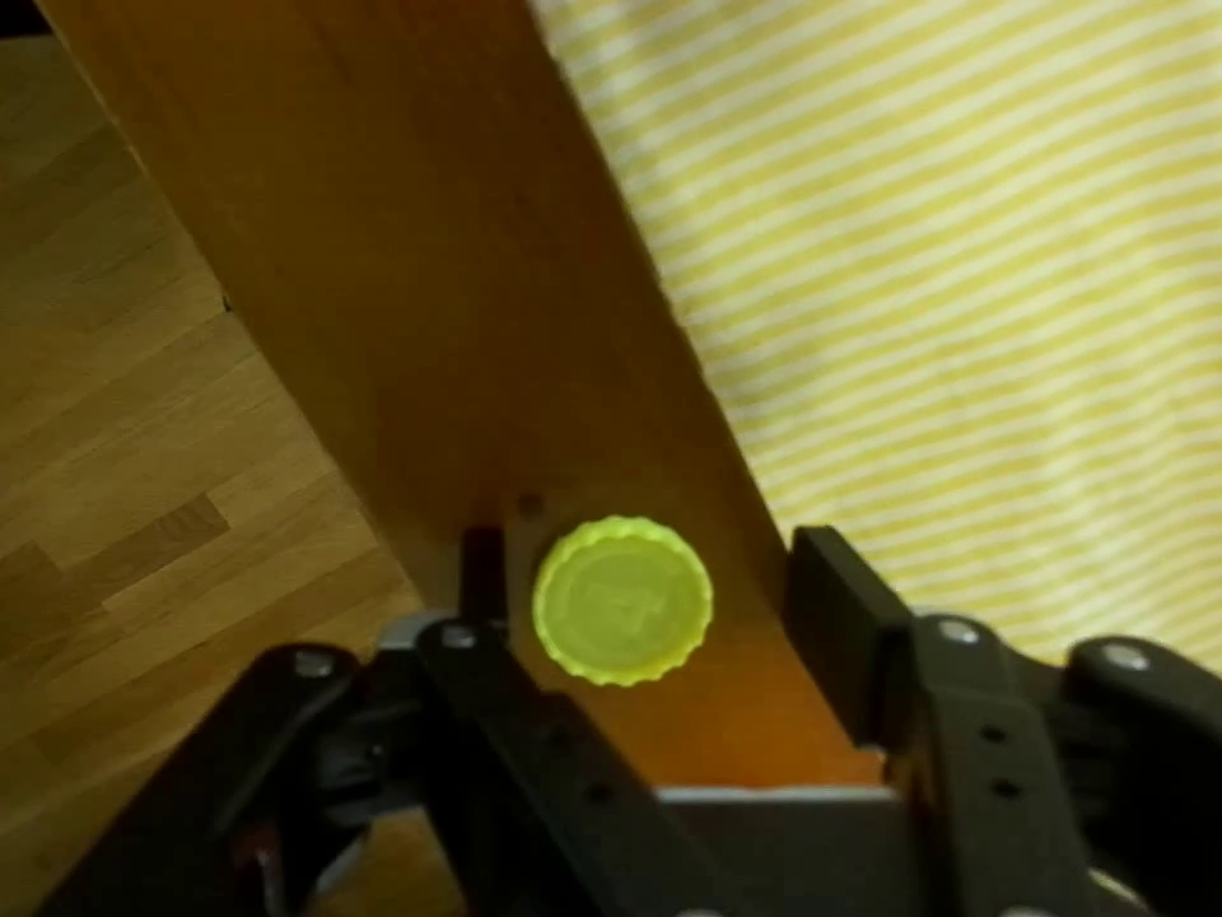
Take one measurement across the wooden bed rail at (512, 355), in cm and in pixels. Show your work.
Physical size ≈ 6.3 cm
Edges: (337, 468), (652, 267)
Size in pixels = √((652 - 337)² + (468 - 267)²) = 374 px
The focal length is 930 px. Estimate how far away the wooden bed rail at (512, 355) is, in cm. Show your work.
Distance from the camera = focal length × physical size / size in pixels = 930 × 6.3 / 374 = 15.7 cm
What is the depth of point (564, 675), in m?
0.179
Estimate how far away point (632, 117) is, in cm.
24.1
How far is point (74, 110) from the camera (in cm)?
96.7
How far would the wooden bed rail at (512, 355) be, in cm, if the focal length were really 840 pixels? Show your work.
Distance from the camera = focal length × physical size / size in pixels = 840 × 6.3 / 374 = 14.1 cm
